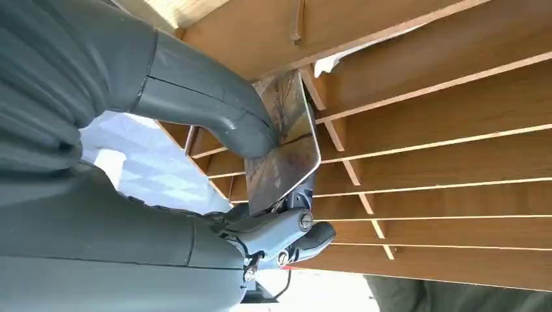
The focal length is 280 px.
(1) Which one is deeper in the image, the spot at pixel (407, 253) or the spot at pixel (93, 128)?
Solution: spot at pixel (93, 128)
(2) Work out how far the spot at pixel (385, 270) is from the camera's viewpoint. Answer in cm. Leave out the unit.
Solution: 22.9
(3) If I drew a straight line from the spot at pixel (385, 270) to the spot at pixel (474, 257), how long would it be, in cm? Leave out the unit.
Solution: 6.5
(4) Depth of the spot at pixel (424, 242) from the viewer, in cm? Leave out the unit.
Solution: 20.1
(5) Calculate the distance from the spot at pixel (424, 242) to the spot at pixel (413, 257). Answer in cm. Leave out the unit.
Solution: 2.8
